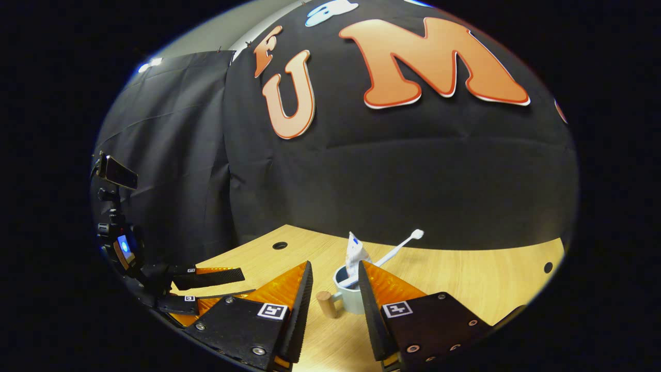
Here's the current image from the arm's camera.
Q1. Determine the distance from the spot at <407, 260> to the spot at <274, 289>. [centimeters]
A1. Around 34.1 centimeters.

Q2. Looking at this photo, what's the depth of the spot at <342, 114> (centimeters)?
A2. The camera is 35.4 centimeters from the spot at <342, 114>.

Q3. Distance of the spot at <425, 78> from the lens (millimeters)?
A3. 199 millimeters or so.

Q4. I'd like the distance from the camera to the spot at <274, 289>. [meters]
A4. Its depth is about 0.091 meters.

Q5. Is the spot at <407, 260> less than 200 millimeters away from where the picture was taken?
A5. no

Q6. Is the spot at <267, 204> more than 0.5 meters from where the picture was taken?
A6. yes

